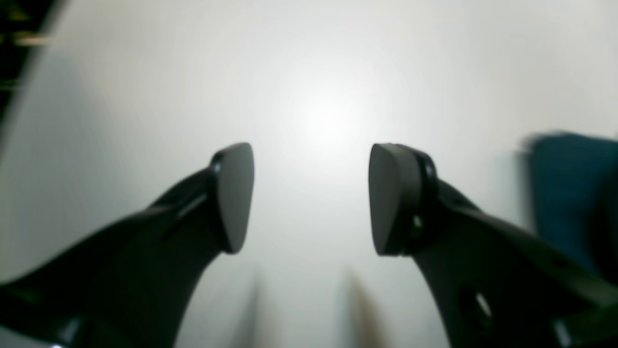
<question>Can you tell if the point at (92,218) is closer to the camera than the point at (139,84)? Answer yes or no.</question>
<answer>Yes.</answer>
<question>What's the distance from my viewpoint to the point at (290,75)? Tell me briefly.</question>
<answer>It's roughly 25.8 cm from the lens.</answer>
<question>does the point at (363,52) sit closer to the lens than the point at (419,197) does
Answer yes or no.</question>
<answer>No.</answer>
